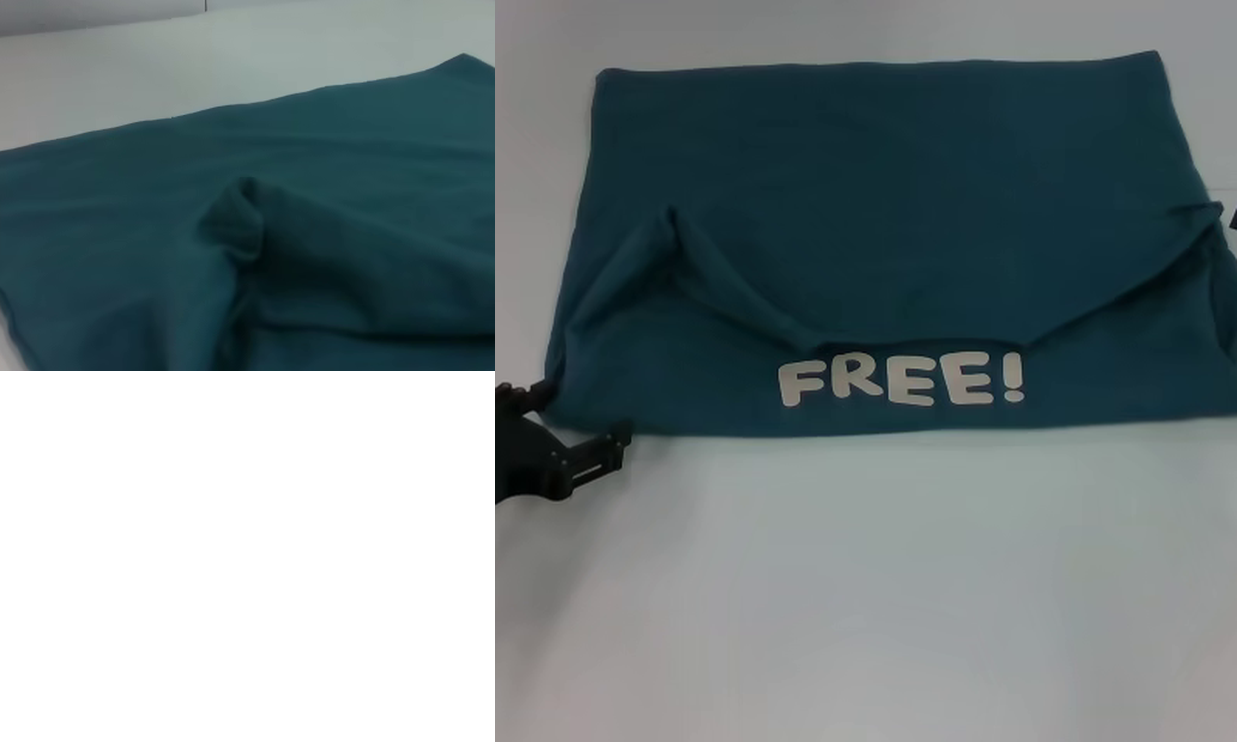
Q1. Roughly how far is point (314,99) from the shirt seen at (344,275) in the actual scene (inches)? Round it. Just the number.
A1. 14

Q2. I'd like the distance from the camera to the shirt seen at (344,275). (in inches) Round it. Just the number.
A2. 13

Q3. camera to point (269,140) distance pls
(in inches) Round it. Just the number.
A3. 22

Q4. Is point (314,99) out past 40 in from the camera? (yes/no)
A4. No.

